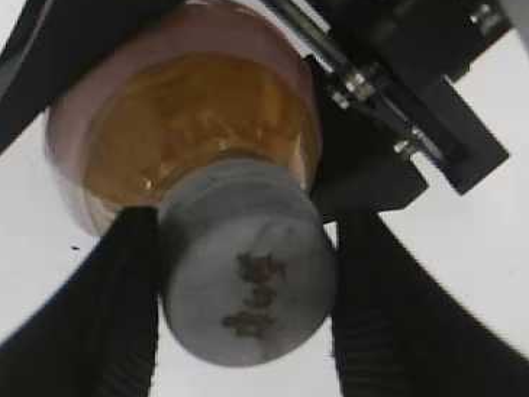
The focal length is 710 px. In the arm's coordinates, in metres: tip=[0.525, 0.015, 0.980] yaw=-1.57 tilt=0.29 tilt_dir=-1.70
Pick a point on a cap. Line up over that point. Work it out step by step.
Cap: at (250, 281)
Spot straight below the gripper: (250, 266)
Error right in the image ≈ -0.004 m
Error up in the image ≈ 0.008 m (measured parallel to the ground, though from here the point appears below the landing spot)
Image right, in the arm's axes = (cos(yaw), sin(yaw)) = (cos(-1.57), sin(-1.57)) = (0.001, -1.000)
Image up, in the arm's axes = (-sin(yaw), cos(yaw)) = (1.000, 0.001)
Move = error right × image right + error up × image up = -0.004 × (0.001, -1.000) + 0.008 × (1.000, 0.001) = (0.008, 0.004) m
New position = tip + move = (0.525, 0.015) + (0.008, 0.004) = (0.533, 0.019) m
Distance to move = √(0.008² + 0.004²) = 0.009 m
Lined up already (within 0.02 m)? 0.009 < 0.02, so yes
